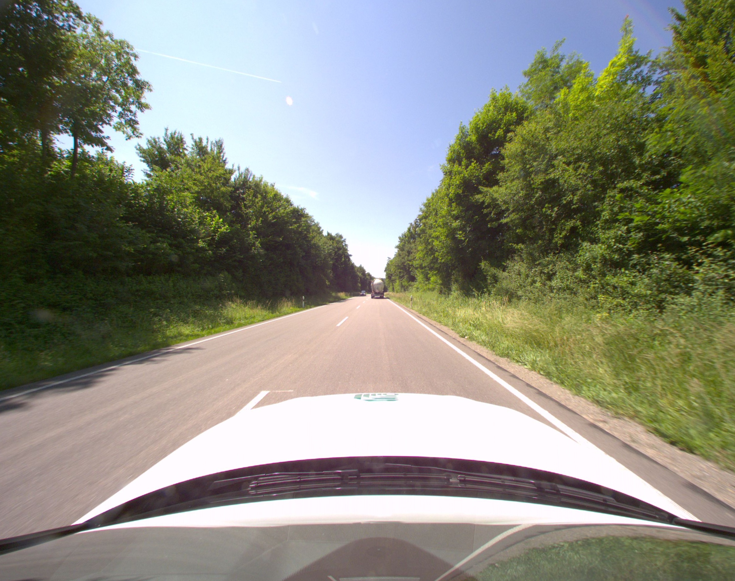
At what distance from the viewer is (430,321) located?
13.4 metres

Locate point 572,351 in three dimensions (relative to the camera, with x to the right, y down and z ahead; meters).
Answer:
(3.90, 1.20, 5.36)

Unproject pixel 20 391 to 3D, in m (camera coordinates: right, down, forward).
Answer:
(-5.60, 1.62, 4.38)

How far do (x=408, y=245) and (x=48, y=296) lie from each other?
5231 centimetres

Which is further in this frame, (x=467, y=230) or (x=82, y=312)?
(x=467, y=230)

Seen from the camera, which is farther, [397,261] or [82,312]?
[397,261]

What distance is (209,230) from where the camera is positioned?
2168 cm

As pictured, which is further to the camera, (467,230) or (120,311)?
(467,230)

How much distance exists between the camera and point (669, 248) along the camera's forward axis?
25.9 ft

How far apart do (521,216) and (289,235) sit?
2642 centimetres

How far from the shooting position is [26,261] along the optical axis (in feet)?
30.9

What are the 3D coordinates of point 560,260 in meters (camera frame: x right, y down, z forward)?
(7.69, -1.13, 11.28)

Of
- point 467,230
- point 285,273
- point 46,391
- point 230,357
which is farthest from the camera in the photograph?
point 285,273

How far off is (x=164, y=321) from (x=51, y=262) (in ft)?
15.9

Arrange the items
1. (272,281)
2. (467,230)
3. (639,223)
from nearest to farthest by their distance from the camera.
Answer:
1. (639,223)
2. (467,230)
3. (272,281)

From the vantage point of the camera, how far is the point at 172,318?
11936 millimetres

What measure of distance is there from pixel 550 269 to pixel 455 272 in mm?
13481

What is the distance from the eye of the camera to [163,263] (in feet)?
48.1

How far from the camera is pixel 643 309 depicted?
717cm

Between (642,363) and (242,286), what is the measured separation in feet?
74.9

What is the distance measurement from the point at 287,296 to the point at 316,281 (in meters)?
17.9

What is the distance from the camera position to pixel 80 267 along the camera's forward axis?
36.4ft

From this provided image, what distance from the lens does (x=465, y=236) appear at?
713 inches
